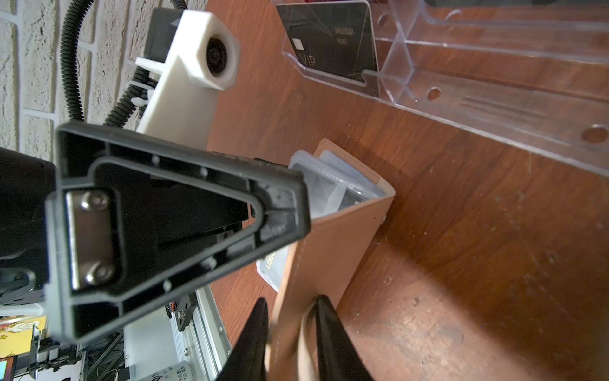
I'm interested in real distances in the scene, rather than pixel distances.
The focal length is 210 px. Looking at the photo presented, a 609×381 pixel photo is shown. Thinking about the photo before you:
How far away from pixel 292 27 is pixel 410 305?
0.19m

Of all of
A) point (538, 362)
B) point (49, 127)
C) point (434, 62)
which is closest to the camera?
point (538, 362)

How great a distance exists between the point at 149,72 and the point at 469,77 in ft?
0.61

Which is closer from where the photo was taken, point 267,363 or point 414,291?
point 267,363

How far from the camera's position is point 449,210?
11.3 cm

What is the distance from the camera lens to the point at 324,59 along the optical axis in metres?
0.16

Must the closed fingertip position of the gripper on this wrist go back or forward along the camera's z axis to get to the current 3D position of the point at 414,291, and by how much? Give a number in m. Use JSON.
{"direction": "forward", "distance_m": 0.026}

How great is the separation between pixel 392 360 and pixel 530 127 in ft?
0.43

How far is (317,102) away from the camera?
18.9cm

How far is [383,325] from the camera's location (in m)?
0.13

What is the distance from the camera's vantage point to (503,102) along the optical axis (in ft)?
0.33

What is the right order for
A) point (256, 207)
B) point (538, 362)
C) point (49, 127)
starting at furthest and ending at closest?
point (49, 127) → point (538, 362) → point (256, 207)

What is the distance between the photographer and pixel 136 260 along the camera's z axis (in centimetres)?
7.3

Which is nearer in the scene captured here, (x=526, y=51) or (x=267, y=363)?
(x=267, y=363)

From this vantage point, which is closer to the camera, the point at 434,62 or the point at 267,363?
the point at 267,363

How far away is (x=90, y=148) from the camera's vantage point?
69 millimetres

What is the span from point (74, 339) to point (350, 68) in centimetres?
17.8

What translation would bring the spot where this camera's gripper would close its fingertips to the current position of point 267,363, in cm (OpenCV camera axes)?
(-0.7, 0.7, -2.1)

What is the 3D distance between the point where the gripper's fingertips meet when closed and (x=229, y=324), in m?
0.21

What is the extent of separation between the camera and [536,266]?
0.295 feet

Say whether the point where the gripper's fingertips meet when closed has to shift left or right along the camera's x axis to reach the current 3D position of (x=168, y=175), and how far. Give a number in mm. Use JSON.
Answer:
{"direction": "left", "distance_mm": 37}

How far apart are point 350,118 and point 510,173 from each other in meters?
0.10

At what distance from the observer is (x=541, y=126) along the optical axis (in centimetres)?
9.2

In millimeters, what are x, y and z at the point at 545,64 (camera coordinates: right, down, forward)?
(111, -49, 93)

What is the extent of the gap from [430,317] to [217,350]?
269 mm

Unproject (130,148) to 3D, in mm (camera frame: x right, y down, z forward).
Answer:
(-52, -11, 68)

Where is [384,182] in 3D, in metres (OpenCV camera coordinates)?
(0.059, -0.002, 0.137)
